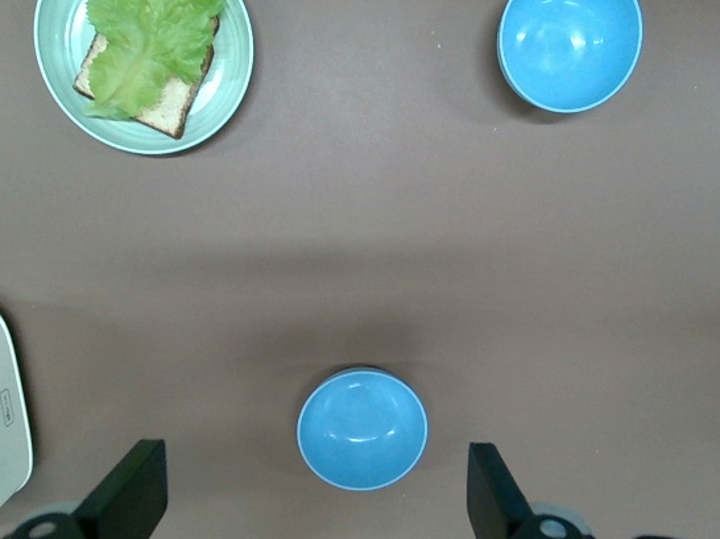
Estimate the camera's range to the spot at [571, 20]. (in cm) ~50.5 cm.
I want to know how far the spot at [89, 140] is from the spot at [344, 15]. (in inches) ~11.2 in.
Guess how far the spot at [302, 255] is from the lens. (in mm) ~542 mm.
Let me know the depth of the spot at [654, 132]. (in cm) ~53.9 cm.
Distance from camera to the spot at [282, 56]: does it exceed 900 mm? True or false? False.
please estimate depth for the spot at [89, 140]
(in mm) ~504 mm.
